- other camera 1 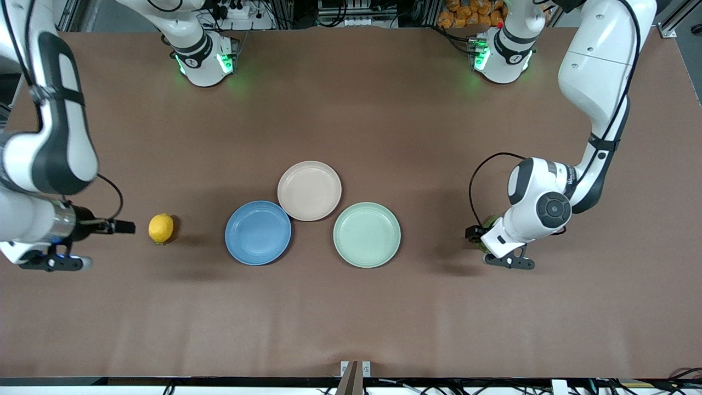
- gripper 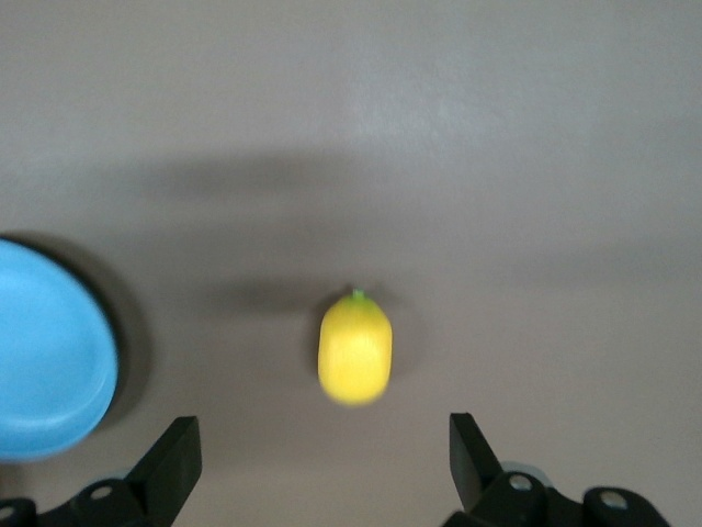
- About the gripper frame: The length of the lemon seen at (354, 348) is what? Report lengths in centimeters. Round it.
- 9cm
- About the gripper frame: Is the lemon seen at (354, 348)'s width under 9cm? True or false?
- True
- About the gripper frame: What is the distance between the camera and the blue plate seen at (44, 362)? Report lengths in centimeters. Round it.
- 37cm
